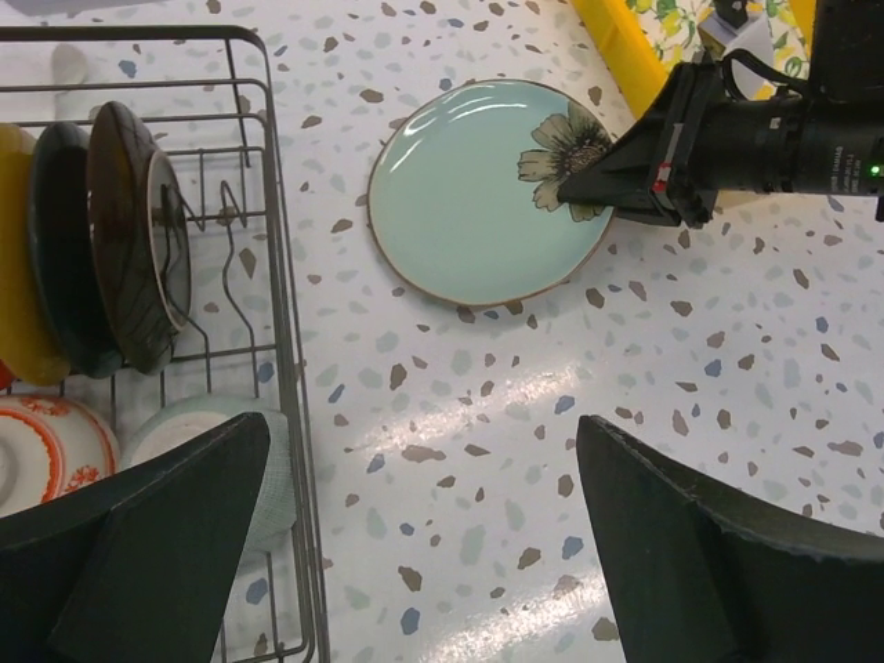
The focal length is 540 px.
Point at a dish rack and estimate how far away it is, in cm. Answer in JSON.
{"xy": [238, 346], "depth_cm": 39.3}
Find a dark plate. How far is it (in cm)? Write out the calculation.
Position in the image: (62, 263)
Edge pixels: (48, 127), (87, 374)
Span in pixels = √((87 - 48)² + (374 - 127)²) = 250 px
True span ≈ 13.3 cm
Distance = focal length × true span / span in pixels = 540 × 13.3 / 250 = 28.7 cm
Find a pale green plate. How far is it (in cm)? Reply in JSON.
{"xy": [471, 224], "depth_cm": 43.7}
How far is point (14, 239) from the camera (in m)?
0.264
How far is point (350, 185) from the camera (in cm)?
45.3
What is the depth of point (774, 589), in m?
0.061
